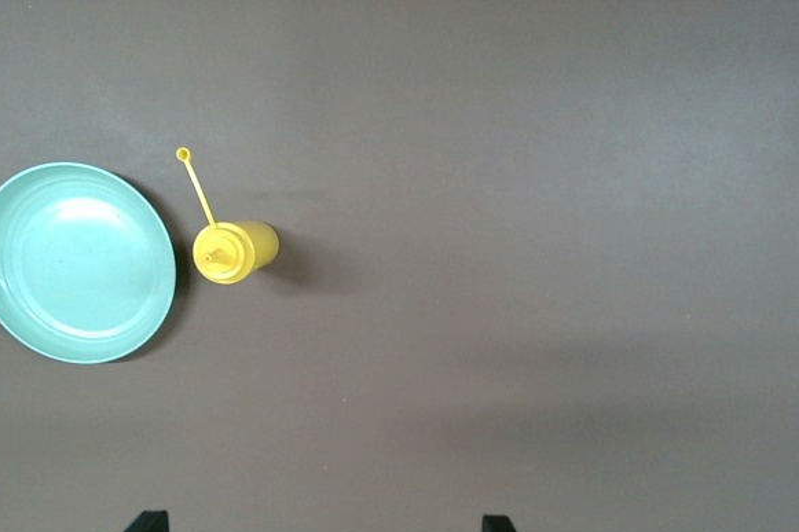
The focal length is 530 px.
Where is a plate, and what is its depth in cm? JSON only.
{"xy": [73, 250], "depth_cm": 53.9}
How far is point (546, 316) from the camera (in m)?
0.565
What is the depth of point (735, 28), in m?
0.510
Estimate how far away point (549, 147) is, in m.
0.530
